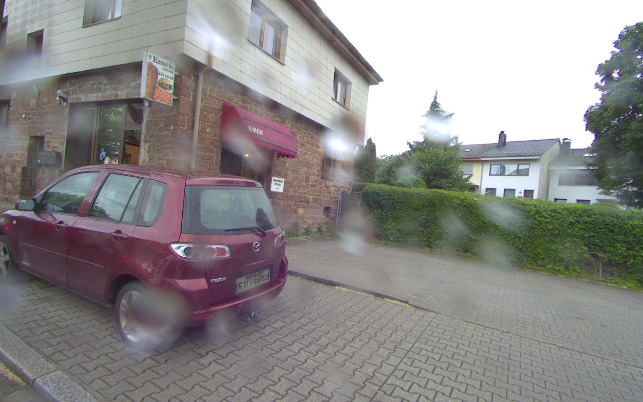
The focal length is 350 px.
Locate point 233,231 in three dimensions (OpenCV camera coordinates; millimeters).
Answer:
(-798, 266, 3174)

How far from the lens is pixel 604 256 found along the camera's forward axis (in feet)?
32.6

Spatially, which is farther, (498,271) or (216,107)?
(498,271)

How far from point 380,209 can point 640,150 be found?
2024 cm

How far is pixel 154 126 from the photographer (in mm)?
7814

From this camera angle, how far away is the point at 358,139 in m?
15.2

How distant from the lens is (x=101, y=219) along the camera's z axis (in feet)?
11.2

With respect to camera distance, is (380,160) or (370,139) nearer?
(370,139)

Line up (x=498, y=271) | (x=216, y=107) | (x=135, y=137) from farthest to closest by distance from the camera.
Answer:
1. (x=135, y=137)
2. (x=498, y=271)
3. (x=216, y=107)

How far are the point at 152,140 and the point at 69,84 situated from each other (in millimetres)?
4037

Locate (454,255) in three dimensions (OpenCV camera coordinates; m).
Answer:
(4.43, 1.75, 11.68)

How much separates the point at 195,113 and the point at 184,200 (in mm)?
5362

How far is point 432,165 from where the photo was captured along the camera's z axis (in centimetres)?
1817

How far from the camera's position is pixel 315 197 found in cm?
1257

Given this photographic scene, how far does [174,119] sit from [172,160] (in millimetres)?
832

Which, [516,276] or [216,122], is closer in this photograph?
[216,122]

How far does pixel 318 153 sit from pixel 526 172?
33.5 metres

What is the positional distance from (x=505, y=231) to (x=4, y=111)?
1701 centimetres

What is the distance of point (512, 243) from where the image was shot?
36.2 feet

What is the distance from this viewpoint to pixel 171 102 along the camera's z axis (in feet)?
24.3

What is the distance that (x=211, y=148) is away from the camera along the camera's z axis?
831cm

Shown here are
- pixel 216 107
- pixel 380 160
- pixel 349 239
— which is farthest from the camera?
pixel 380 160

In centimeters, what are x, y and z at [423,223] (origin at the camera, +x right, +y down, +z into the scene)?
(362, 76, 1236)
